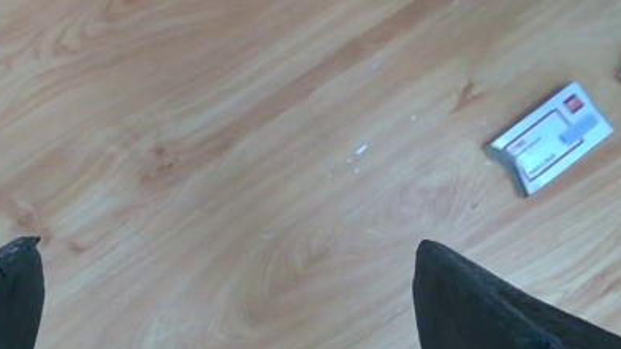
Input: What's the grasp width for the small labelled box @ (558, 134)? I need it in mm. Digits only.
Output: 40
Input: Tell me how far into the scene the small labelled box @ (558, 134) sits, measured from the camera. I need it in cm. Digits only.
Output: 41.5
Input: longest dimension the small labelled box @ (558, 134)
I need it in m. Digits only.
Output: 0.067
